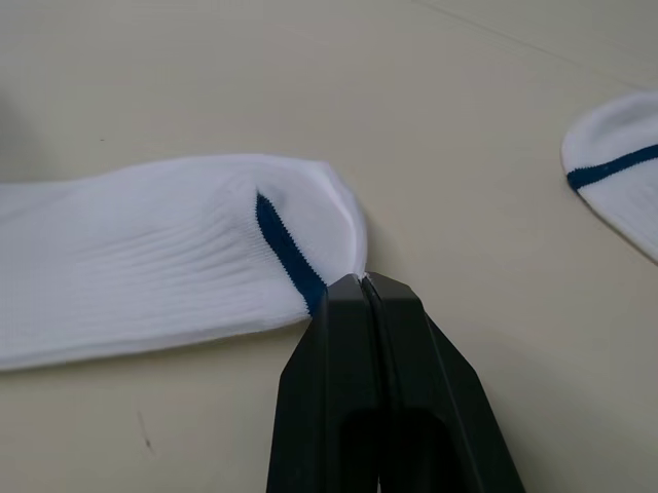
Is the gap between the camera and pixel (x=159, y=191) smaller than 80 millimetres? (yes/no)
No
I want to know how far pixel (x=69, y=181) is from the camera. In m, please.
About 0.156 metres
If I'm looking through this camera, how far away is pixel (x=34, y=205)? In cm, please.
About 14.9 centimetres
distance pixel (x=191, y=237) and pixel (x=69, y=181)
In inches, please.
About 3.0 inches
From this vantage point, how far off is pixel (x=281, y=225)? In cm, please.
About 11.6 centimetres
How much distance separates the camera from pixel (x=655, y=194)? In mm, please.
About 132 millimetres
